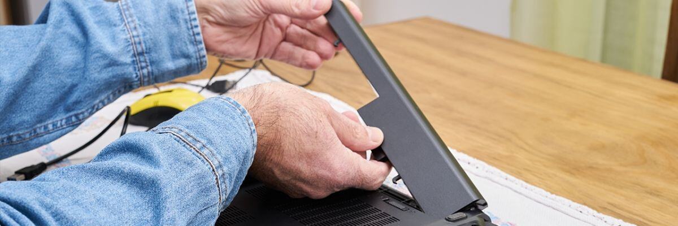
The denim cuff at 217,141 width (metres)?
Answer:
about 0.07m
